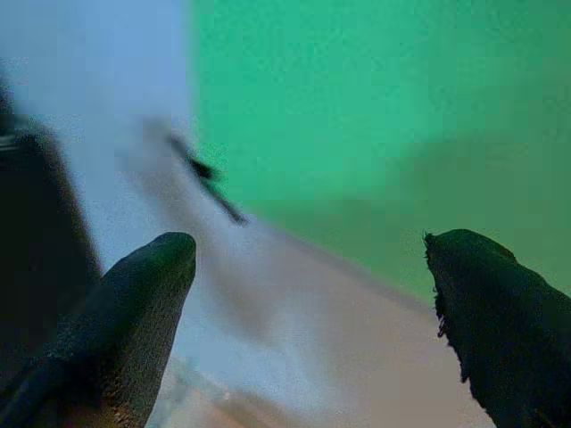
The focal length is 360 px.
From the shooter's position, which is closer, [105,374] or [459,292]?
[105,374]

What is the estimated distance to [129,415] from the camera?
67mm

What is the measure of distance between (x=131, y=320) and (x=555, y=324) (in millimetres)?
74

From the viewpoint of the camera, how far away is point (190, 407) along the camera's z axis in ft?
2.670

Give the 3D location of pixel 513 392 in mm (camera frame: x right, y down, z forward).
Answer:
(42, 34, 66)

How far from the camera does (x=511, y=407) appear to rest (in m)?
0.067

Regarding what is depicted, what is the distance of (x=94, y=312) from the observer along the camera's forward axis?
2.46 inches

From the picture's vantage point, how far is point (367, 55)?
209 mm

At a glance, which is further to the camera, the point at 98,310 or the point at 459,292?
the point at 459,292

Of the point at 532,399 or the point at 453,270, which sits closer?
the point at 532,399

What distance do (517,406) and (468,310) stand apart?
2.1 centimetres

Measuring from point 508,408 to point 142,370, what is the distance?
0.231 feet

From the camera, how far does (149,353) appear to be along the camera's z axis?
0.073 m

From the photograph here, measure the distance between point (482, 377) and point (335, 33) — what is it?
0.199 m

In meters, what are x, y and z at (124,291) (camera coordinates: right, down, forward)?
(-0.031, 0.015, 0.068)

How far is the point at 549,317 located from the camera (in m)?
0.063

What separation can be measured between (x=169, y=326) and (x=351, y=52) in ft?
0.623

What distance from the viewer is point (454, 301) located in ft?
0.288

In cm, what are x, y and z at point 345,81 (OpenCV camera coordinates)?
(3.7, -8.0, 22.4)

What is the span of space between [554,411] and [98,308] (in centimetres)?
7.8

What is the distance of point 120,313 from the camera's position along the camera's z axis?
64 mm
